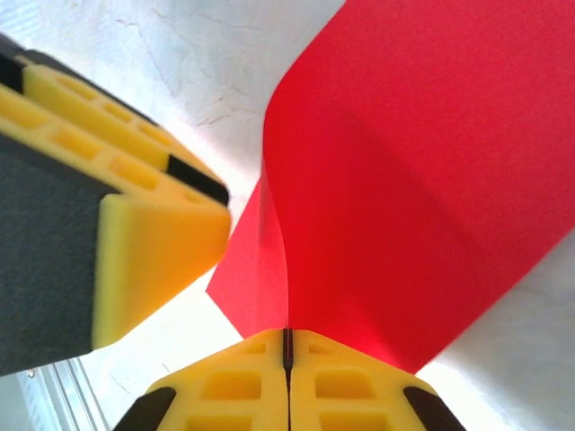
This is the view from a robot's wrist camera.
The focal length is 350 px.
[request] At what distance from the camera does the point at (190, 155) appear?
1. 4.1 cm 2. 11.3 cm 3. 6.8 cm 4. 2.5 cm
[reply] 2
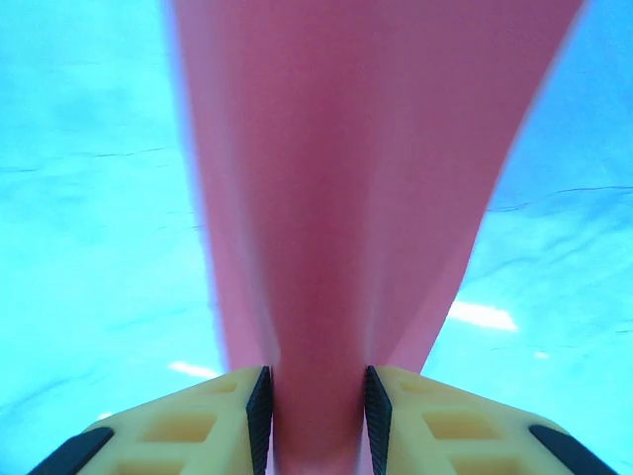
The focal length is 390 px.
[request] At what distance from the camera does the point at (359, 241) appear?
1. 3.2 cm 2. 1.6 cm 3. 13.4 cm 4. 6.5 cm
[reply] 3
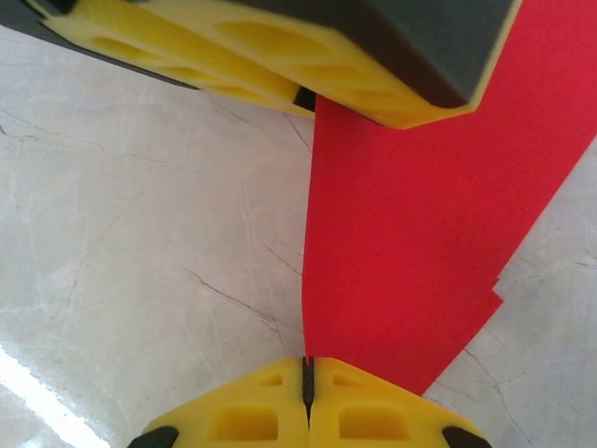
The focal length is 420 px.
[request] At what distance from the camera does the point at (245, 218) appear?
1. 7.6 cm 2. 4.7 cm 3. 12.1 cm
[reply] 3
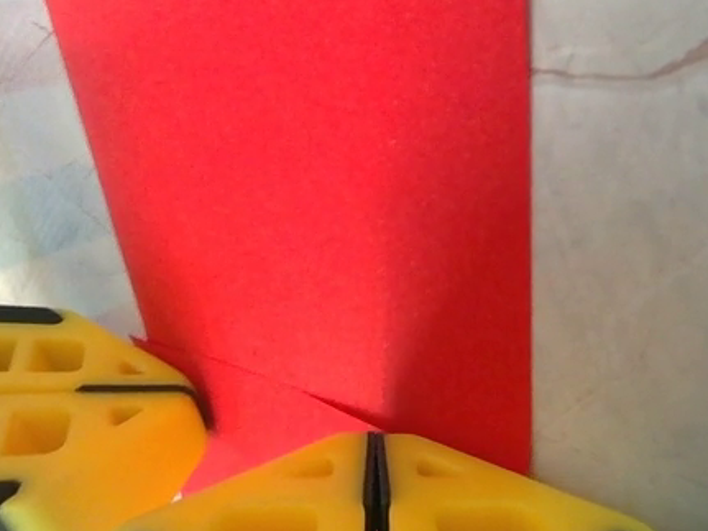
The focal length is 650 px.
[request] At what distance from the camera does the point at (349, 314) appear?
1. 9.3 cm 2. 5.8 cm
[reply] 1
